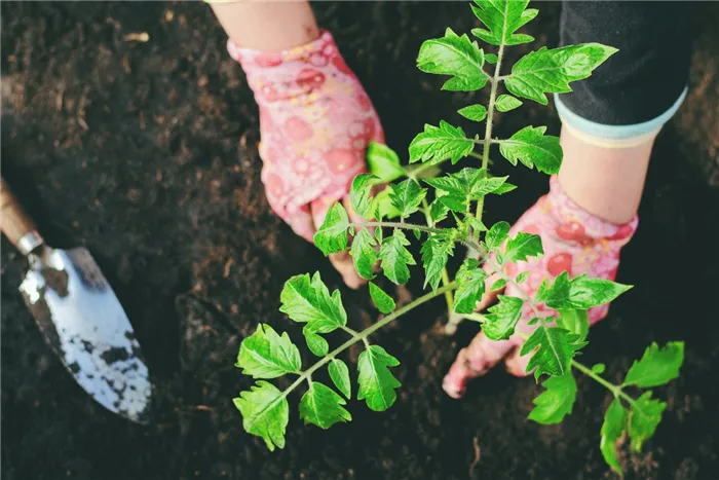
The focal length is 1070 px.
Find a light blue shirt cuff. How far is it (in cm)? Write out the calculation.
Position in the image: (615, 128)
Endpoints: (563, 121), (673, 115)
Span in pixels = √((673 - 563)² + (121 - 115)²) = 110 px
True span ≈ 8.5 cm
Distance = focal length × true span / span in pixels = 1070 × 8.5 / 110 = 82.7 cm
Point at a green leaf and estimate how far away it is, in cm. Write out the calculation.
Position in the image: (555, 70)
Endpoints: (506, 87), (615, 48)
Span in pixels = √((615 - 506)² + (87 - 48)²) = 116 px
True span ≈ 7.0 cm
Distance = focal length × true span / span in pixels = 1070 × 7.0 / 116 = 64.6 cm
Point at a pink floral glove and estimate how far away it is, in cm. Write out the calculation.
Position in the image: (560, 255)
Endpoints: (453, 397), (593, 216)
Span in pixels = √((593 - 453)² + (397 - 216)²) = 229 px
True span ≈ 19.3 cm
Distance = focal length × true span / span in pixels = 1070 × 19.3 / 229 = 90.2 cm
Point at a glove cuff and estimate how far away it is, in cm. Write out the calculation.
Position in the image: (584, 220)
Endpoints: (545, 200), (628, 242)
Span in pixels = √((628 - 545)² + (242 - 200)²) = 93 px
True span ≈ 7.7 cm
Distance = focal length × true span / span in pixels = 1070 × 7.7 / 93 = 88.6 cm
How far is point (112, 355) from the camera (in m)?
1.01
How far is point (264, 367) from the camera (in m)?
0.71
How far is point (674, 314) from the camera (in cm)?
99.1
